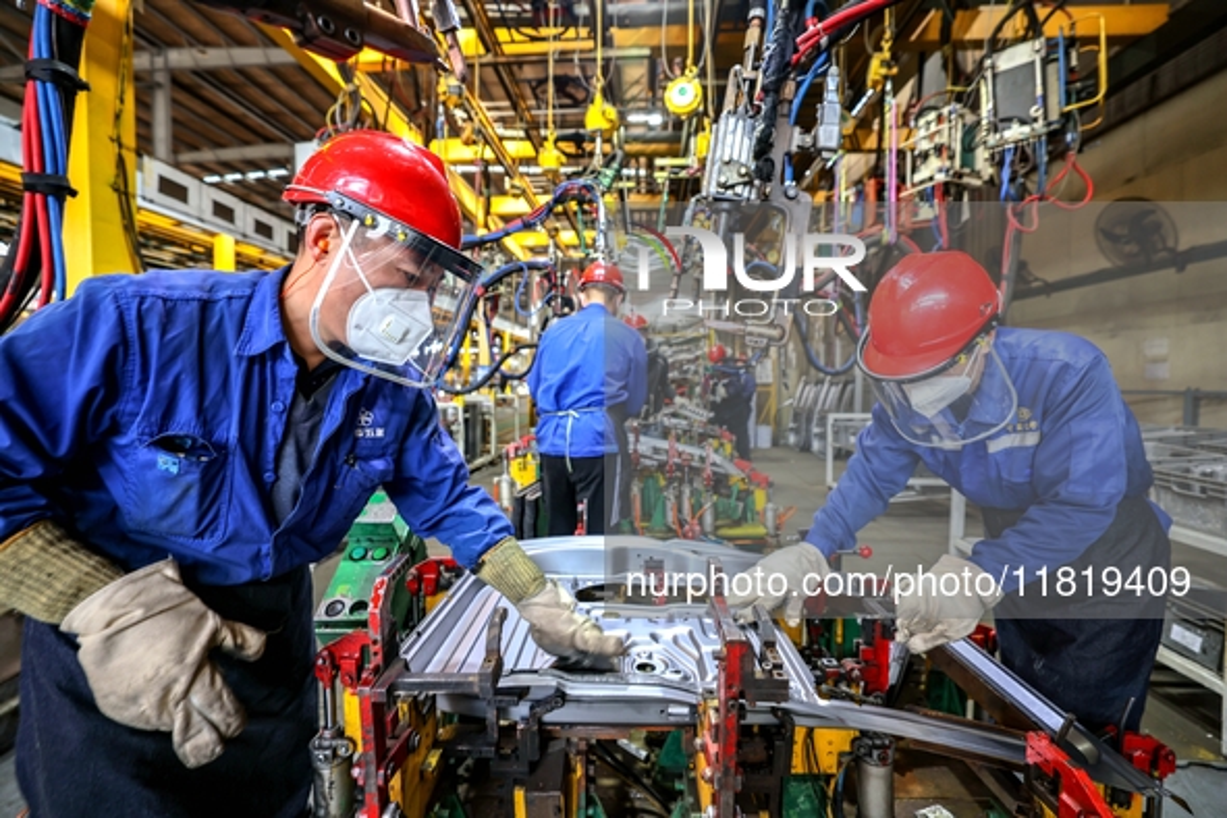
The white work glove seen at (162, 659) sits 34.4 inches from the camera.
In this image, the depth of the metal sheet part seen at (675, 663) is roughly 44.6 inches.
From the white work glove seen at (162, 659) to the surface at (108, 189) it is 38.6 inches.
Looking through the camera, the red hard hat seen at (383, 181) is about 37.7 inches away.
Of the clear face shield seen at (391, 297) and the surface at (108, 189), the one with the larger depth is the surface at (108, 189).
The surface at (362, 173) lies at roughly 37.6 inches from the camera.
